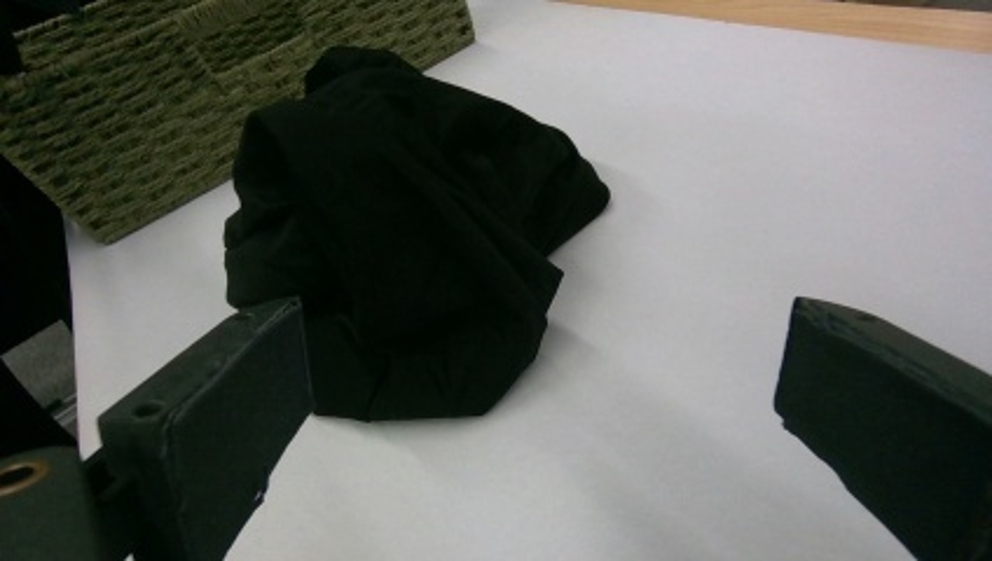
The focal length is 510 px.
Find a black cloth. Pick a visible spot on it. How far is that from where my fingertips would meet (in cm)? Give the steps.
Where the fingertips would meet: pixel (535, 309), depth ~ 11.2 cm
Black cloth: pixel (415, 192), depth ~ 18.9 cm
Forward = object depth - fingertip depth = 18.9 - 11.2 = 7.7 cm
Right of the fingertips ~ -3.9 cm
Down from the fingertips ~ -3.9 cm
Total distance = sqrt(forward**2 + right**2 + down**2) = sqrt(7.7**2 + (-3.9)**2 + (-3.9)**2) = 9.5 cm
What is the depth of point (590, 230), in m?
0.26
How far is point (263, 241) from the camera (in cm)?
20.2
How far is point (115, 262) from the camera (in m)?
0.37
